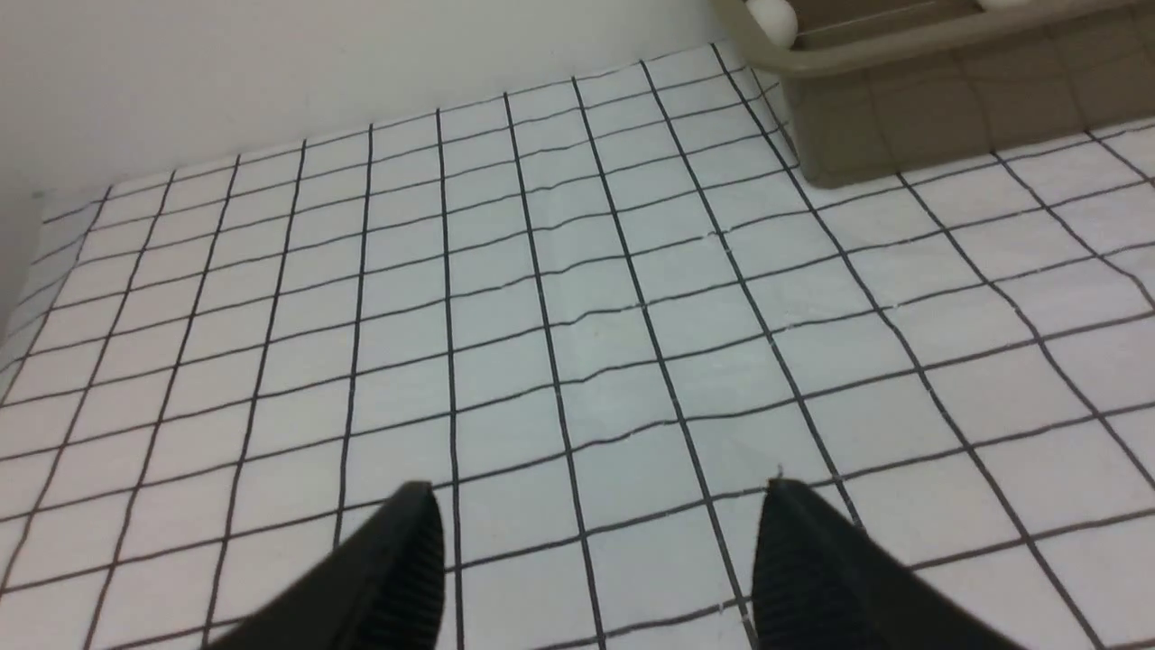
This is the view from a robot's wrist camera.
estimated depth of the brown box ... 37.1 centimeters.
